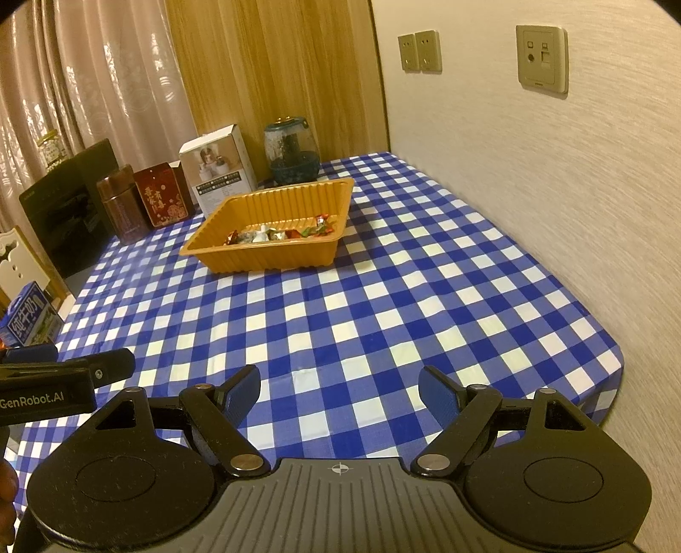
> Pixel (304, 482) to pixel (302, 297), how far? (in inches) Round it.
15
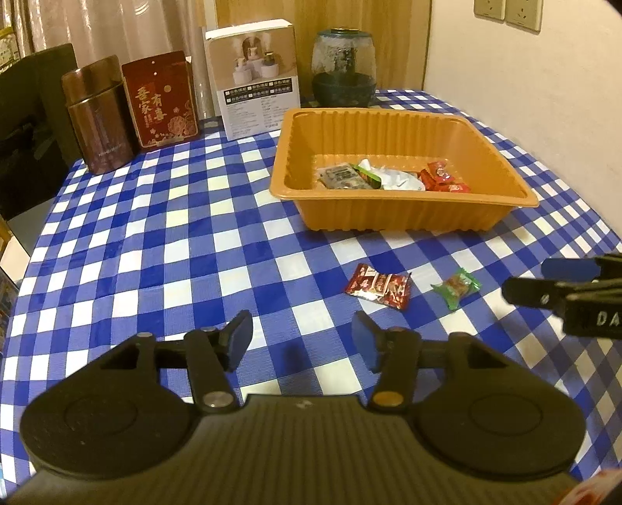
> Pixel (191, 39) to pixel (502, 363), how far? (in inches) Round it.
58
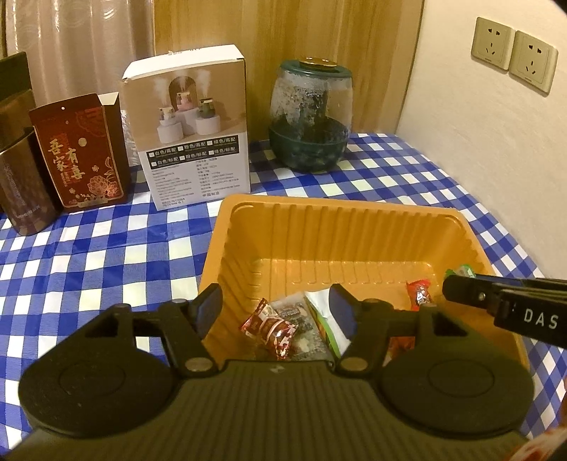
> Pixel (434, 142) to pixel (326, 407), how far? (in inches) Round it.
23
